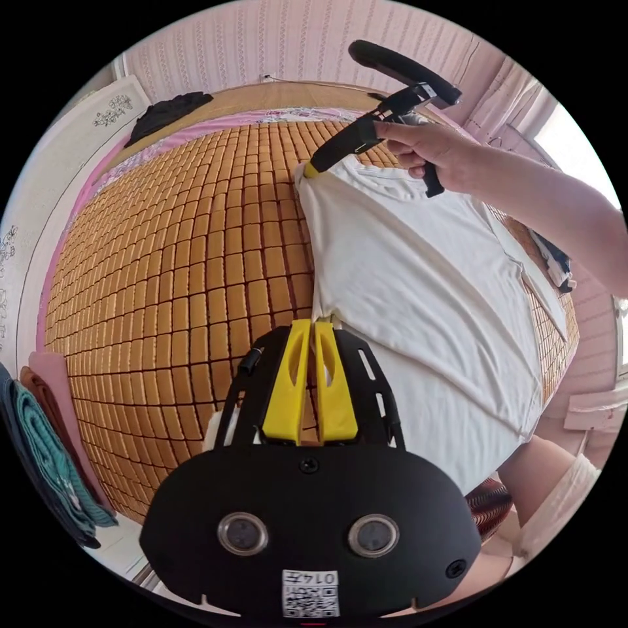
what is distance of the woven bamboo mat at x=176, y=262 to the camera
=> 20.3 cm.
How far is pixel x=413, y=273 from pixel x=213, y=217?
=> 30.1 cm.
